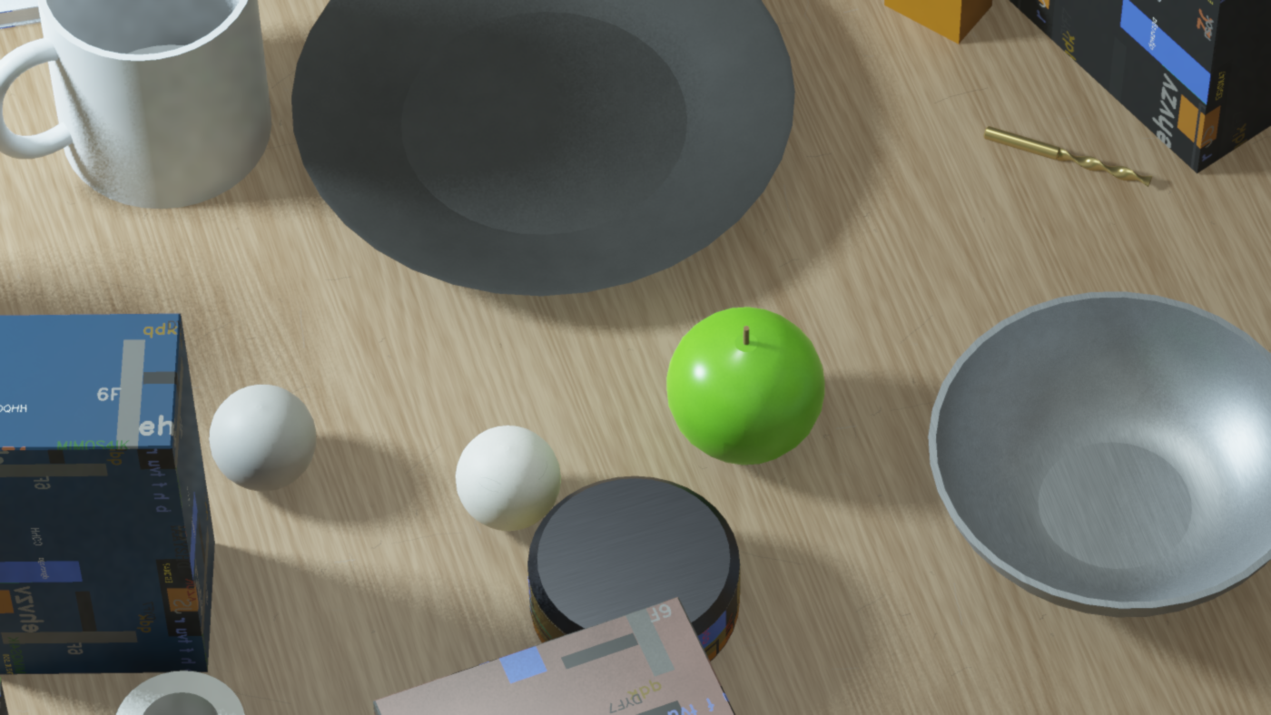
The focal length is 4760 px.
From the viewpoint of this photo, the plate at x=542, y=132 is 6.8 feet away.
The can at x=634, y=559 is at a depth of 6.2 feet.
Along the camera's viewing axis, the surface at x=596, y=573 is 6.2 feet out.
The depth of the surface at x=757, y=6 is 6.8 feet.
